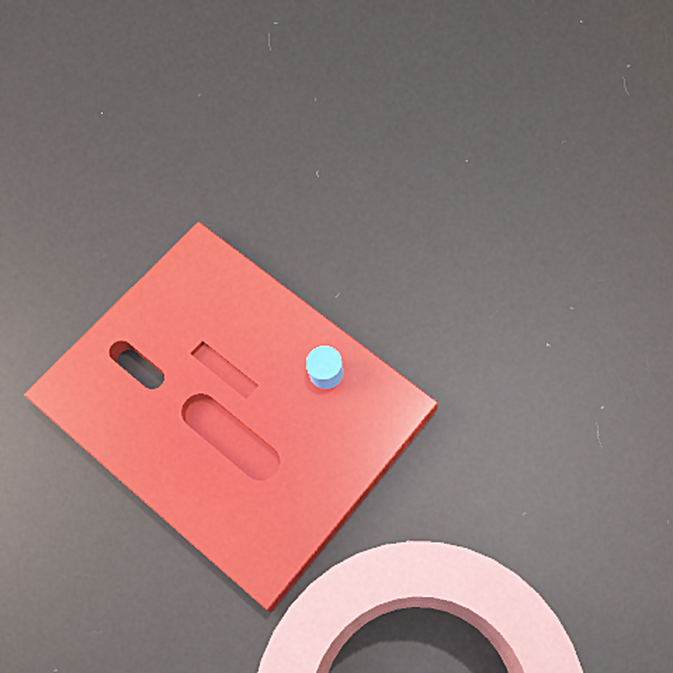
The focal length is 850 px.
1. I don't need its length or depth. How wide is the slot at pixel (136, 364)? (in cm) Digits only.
1.0
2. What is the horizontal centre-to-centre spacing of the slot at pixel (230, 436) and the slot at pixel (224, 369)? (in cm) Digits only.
3.0
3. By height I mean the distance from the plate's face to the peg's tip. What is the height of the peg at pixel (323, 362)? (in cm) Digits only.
1.3
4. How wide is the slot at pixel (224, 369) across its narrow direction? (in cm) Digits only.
0.8
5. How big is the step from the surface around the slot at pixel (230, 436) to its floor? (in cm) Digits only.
0.7
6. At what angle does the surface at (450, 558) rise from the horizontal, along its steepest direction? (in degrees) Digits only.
0
